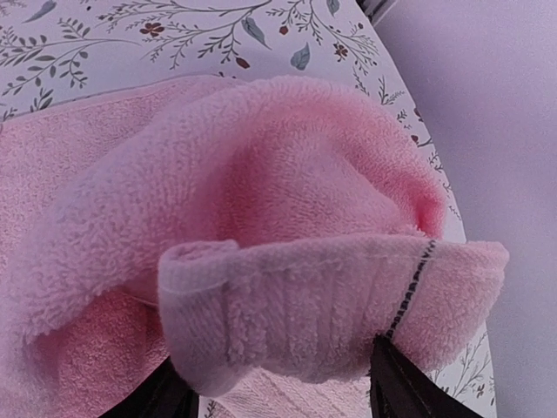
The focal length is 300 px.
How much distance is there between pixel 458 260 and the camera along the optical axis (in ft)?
0.26

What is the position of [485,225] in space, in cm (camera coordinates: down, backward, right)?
(1.7, -23.8, 19.7)

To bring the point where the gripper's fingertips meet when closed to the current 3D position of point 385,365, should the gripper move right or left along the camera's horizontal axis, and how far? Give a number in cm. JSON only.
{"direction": "right", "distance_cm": 3.1}

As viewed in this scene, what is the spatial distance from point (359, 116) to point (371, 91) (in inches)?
4.21

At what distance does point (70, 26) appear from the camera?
0.14m

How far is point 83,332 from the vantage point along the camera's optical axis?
0.314 ft

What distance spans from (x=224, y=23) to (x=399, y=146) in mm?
145

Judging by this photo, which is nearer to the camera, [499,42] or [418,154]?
[418,154]

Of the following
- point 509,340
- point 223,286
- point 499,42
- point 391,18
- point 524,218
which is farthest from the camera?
point 391,18

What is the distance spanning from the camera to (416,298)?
0.08m

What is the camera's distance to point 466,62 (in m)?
0.21

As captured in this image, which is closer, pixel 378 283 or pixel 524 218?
pixel 378 283

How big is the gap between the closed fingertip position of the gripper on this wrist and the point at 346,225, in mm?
52

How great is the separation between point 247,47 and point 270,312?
0.564 feet

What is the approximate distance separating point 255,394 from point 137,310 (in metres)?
0.07

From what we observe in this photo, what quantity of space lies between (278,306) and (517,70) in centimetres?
26.1

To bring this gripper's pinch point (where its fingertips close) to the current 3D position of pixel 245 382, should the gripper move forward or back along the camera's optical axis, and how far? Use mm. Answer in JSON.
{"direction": "forward", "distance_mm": 37}

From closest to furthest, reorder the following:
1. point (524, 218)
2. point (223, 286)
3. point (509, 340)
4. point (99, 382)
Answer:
point (223, 286), point (99, 382), point (524, 218), point (509, 340)

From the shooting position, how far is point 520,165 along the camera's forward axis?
196mm

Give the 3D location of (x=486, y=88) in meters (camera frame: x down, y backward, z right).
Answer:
(-0.105, -0.205, 0.184)

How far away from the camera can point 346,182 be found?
0.369 feet

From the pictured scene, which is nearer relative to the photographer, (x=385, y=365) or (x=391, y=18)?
(x=385, y=365)

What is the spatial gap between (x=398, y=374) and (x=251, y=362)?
0.04 m

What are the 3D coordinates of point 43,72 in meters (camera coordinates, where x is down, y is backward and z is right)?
(-0.081, -0.126, -0.142)

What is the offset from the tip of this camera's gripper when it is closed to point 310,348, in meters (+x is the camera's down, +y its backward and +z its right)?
(-0.009, 0.011, 0.008)

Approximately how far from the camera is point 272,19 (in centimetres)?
19.5

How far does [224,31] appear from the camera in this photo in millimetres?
177
